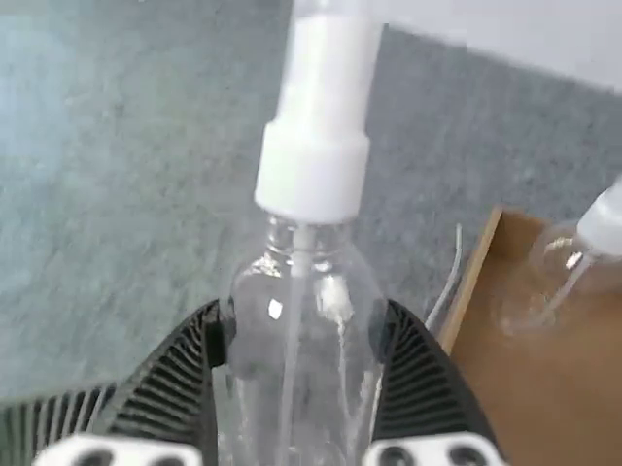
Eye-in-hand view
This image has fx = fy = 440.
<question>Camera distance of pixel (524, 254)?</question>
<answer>About 0.298m from the camera.</answer>
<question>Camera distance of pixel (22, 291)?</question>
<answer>About 0.347m from the camera.</answer>
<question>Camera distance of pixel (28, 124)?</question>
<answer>About 0.444m from the camera.</answer>
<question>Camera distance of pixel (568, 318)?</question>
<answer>About 0.279m from the camera.</answer>
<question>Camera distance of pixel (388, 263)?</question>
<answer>About 0.325m from the camera.</answer>
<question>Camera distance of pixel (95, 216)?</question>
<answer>About 0.373m from the camera.</answer>
